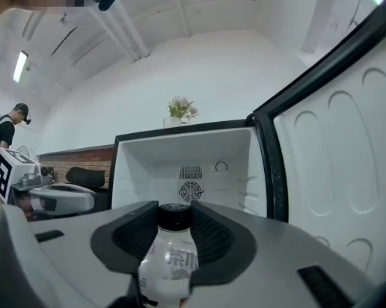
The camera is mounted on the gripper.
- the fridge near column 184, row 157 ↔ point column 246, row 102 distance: 30.6 inches
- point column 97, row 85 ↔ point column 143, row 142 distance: 86.7 inches
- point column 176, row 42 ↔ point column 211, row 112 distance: 57.7 inches
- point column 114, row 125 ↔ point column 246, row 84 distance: 54.6 inches
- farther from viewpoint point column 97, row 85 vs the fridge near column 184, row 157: Point column 97, row 85
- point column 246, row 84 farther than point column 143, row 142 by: 23.2 inches
